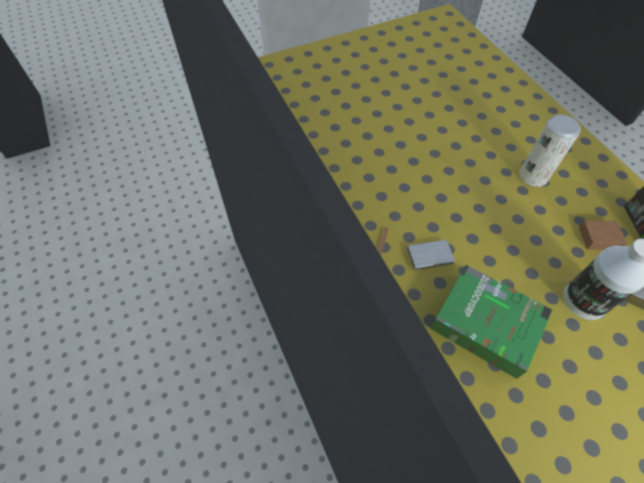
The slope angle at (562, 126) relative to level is 0°.
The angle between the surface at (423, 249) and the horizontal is 0°.
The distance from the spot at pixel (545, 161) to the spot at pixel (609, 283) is 25.7 centimetres.
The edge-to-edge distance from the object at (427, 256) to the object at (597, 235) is 23.5 centimetres.
